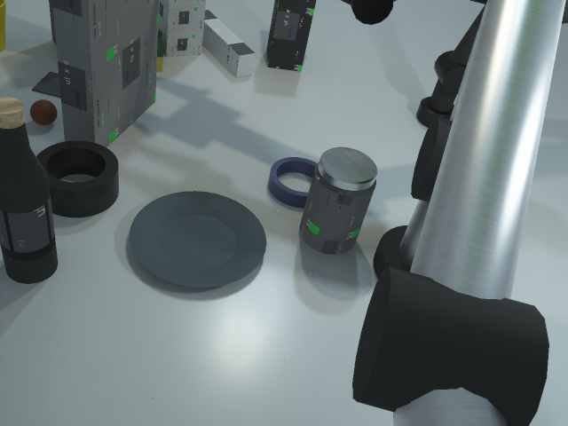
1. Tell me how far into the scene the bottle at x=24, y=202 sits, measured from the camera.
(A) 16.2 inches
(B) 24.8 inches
(B) 24.8 inches
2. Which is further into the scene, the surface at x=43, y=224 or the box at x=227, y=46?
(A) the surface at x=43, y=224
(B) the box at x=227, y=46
(B) the box at x=227, y=46
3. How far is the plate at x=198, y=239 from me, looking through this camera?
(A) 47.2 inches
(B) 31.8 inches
(B) 31.8 inches
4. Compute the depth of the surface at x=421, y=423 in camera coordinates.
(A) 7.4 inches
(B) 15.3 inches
(B) 15.3 inches
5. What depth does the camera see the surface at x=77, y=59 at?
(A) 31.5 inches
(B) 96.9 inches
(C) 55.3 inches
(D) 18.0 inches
(A) 31.5 inches
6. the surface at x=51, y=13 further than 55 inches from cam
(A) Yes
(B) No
(B) No
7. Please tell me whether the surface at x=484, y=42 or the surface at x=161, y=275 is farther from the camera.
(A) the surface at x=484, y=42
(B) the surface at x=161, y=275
(B) the surface at x=161, y=275
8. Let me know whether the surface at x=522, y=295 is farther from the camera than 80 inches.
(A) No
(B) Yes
(A) No
